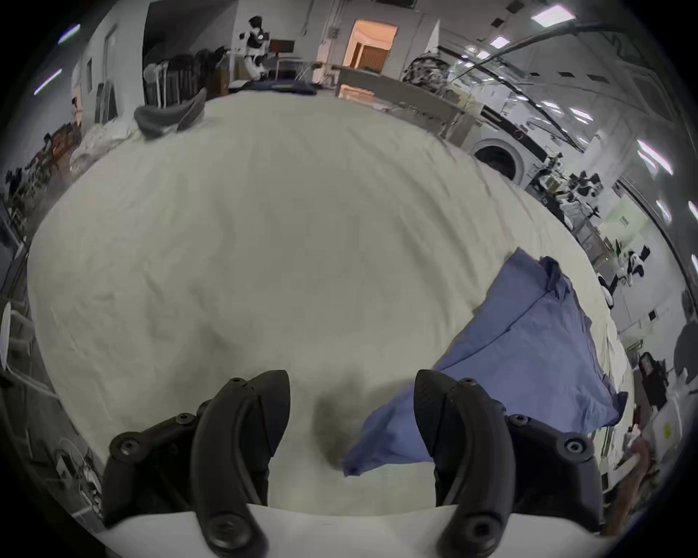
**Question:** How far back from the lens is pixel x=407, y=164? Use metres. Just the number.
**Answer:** 0.358

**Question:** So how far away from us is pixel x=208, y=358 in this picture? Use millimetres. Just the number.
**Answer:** 124

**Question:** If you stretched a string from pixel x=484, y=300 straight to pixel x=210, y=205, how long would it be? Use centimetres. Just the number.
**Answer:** 34.5

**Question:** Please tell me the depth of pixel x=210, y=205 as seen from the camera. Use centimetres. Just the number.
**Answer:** 18.9

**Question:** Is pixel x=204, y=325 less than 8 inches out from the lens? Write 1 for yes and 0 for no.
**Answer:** 1

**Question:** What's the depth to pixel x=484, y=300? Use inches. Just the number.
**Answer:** 8.9

